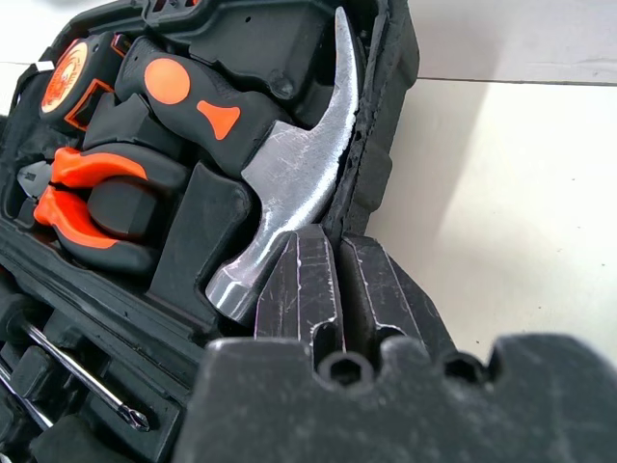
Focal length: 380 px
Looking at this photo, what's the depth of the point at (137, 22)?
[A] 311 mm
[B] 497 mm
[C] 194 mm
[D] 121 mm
[C]
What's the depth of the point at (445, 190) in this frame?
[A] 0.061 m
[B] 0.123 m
[B]
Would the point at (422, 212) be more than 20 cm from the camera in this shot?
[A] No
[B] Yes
[A]
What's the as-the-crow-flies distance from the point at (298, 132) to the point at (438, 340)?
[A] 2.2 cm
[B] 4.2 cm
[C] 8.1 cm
[C]
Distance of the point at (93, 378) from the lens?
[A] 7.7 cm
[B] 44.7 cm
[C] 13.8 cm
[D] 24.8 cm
[C]
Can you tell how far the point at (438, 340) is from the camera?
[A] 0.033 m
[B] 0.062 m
[B]
